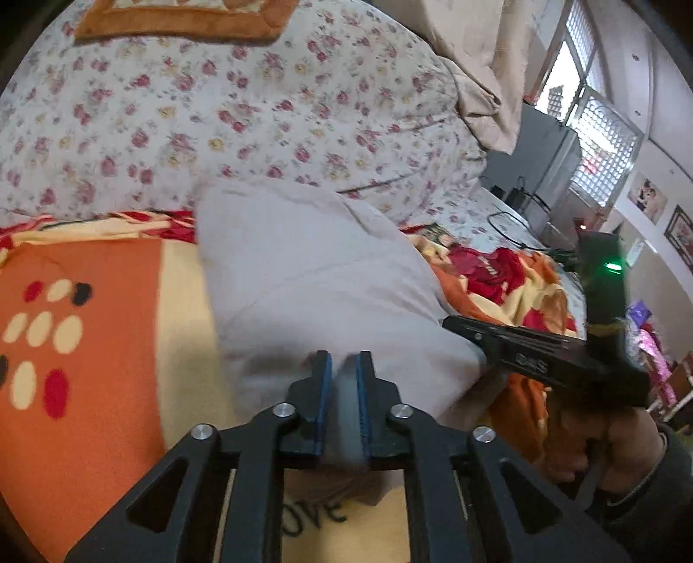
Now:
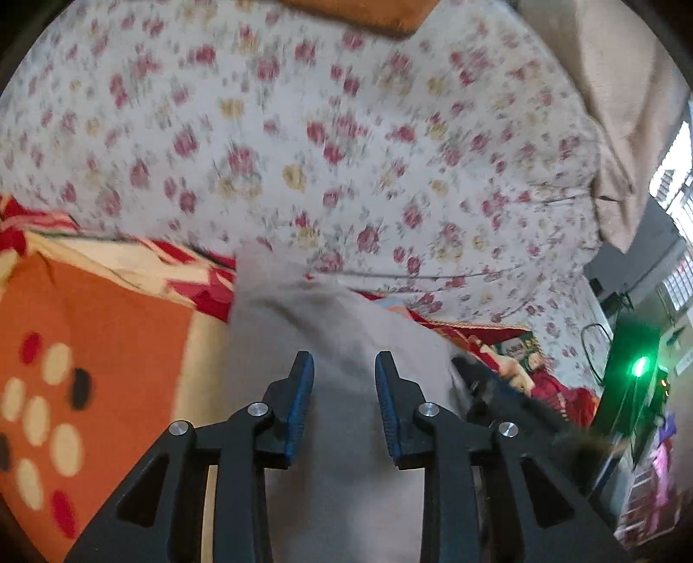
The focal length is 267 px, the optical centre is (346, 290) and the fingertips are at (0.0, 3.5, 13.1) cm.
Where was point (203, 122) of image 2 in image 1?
[149, 124]
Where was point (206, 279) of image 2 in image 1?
[168, 225]
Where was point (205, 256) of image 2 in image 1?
[162, 213]
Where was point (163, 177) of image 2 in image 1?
[127, 164]
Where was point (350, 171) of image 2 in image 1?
[252, 135]
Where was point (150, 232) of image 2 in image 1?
[118, 207]
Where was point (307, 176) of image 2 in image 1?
[224, 143]
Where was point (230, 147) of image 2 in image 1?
[170, 136]
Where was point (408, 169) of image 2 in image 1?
[292, 126]
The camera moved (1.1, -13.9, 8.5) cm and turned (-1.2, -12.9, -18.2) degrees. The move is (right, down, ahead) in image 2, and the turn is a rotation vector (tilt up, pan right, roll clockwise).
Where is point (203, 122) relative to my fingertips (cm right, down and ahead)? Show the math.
Same point in image 1: (149, 124)
Lens distortion: too large to triangulate
Estimated depth ≈ 19.7 cm
Right of the camera ≈ -14.1 cm
Down from the camera ≈ -16.6 cm
From the fingertips = (right, down, depth) - fingertips = (-14.1, -16.6, 19.7) - (0.0, 3.5, 13.1) = (-14.1, -20.1, 6.6) cm
Would closing now pinch that exact spot? no
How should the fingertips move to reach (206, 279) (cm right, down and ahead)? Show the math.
Same point in image 1: (168, 225)
Lens distortion: too large to triangulate
Estimated depth ≈ 23.6 cm
Right of the camera ≈ -13.8 cm
Down from the camera ≈ -1.1 cm
From the fingertips = (right, down, depth) - fingertips = (-13.8, -1.1, 23.6) - (0.0, 3.5, 13.1) = (-13.8, -4.6, 10.5) cm
Would closing now pinch that exact spot? no
